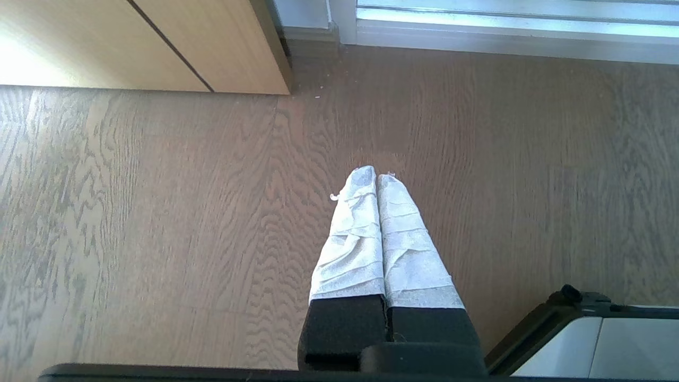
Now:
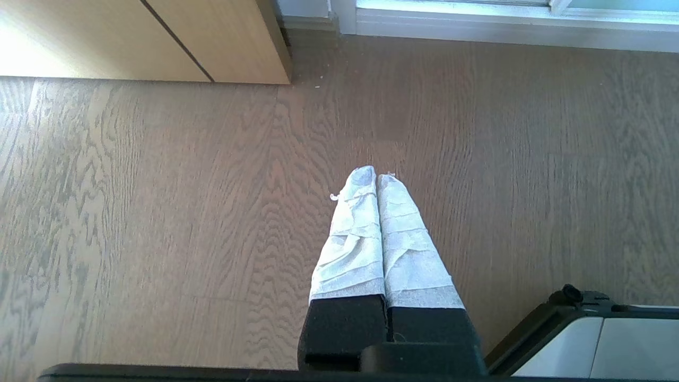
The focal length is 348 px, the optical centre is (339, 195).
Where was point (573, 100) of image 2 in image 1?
[574, 111]
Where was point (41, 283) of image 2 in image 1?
[38, 294]
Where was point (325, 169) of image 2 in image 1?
[325, 180]
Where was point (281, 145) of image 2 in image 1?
[281, 156]
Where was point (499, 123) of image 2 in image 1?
[500, 134]
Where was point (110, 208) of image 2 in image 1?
[108, 218]
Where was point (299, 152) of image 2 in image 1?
[299, 162]
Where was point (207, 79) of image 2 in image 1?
[206, 89]
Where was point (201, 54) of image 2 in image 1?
[201, 65]
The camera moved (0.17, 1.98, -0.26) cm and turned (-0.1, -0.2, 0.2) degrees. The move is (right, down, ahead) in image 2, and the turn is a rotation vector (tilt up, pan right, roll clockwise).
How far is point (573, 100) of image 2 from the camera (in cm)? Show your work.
Match in image 1: (574, 111)
Lens distortion: small
Corrected for the turn = (574, 111) rotated by (0.1, 0.2, -0.2) degrees = (576, 109)
Parallax in y = 109 - 100 = 9 px, too small to triangulate
Depth by eye ≈ 66.8 cm
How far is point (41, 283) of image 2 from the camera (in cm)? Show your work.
Match in image 1: (38, 294)
Lens distortion: small
Corrected for the turn = (38, 294) rotated by (0.1, 0.2, -0.2) degrees = (41, 294)
Parallax in y = 294 - 283 = 11 px
Pixels from centre = 294 - 195 = 99 px
Depth = (focal length · move down - pixels from centre · move ahead) / parallax = (348 · 1.98 - 99 · (-0.26)) / 11 = (689.04 - (-25.74)) / 11 = 714.78 / 11 = 65.0 cm
